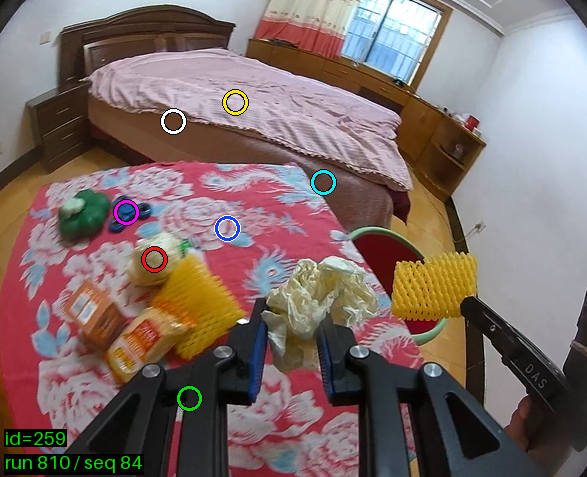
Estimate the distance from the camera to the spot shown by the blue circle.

about 334 mm

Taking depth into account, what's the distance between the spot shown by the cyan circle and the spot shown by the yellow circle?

about 524 mm

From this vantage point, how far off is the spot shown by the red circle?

about 206 mm

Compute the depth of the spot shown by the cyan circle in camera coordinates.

about 810 mm

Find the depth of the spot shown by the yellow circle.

about 891 mm

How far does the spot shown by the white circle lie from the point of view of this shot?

about 866 mm

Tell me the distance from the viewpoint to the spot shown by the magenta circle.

about 286 mm

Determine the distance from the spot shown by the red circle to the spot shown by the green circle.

about 190 mm

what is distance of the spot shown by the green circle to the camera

about 50 mm

